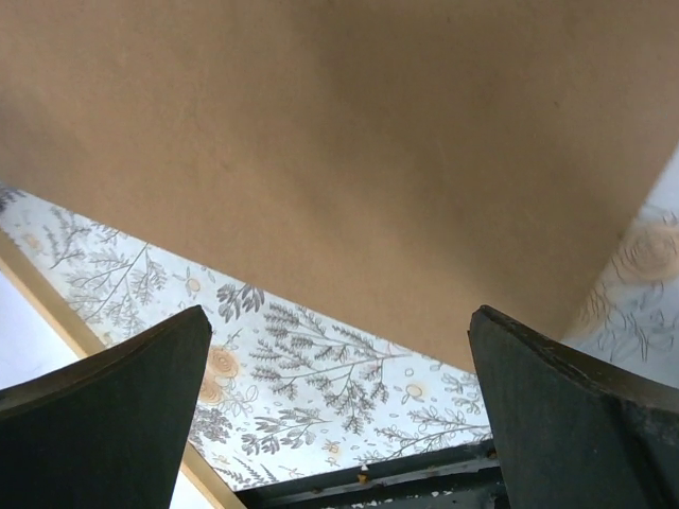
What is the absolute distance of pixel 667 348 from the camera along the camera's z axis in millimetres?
185

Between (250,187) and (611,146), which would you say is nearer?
(611,146)

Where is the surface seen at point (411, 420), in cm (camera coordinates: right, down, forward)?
(4.2, 9.8, 27.0)

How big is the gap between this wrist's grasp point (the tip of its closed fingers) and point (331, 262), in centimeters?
8.4

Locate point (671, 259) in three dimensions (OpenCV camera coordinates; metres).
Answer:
(0.123, 0.002, 0.168)

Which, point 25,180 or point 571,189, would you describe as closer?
point 571,189

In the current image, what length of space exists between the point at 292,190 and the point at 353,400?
0.139 metres

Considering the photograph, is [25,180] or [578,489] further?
[25,180]

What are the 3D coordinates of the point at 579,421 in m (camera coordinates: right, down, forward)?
(0.042, 0.030, 0.080)

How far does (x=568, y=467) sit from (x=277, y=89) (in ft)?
0.561

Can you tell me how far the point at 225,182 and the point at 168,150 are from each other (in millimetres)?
36

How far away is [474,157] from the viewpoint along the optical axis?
0.177 metres

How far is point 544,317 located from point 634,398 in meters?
0.135

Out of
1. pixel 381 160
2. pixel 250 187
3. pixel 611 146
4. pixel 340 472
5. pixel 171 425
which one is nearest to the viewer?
pixel 171 425

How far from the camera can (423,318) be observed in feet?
0.743

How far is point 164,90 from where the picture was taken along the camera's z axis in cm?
22.0

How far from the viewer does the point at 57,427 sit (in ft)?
0.232

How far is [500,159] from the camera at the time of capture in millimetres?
174

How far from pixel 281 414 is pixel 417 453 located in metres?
0.098

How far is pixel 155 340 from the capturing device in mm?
109

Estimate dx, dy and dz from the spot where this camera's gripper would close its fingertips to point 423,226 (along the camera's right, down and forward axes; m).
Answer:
(0.037, -0.032, 0.052)

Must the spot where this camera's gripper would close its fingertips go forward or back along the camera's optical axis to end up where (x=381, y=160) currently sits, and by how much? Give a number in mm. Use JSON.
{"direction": "forward", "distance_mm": 44}

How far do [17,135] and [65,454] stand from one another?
28.0cm

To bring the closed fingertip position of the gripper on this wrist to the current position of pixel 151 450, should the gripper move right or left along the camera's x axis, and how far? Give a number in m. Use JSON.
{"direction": "left", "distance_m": 0.043}

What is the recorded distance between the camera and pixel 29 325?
1.342ft

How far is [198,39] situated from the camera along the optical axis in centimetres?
19.9

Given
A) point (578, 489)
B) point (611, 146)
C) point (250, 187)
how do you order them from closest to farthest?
point (578, 489), point (611, 146), point (250, 187)
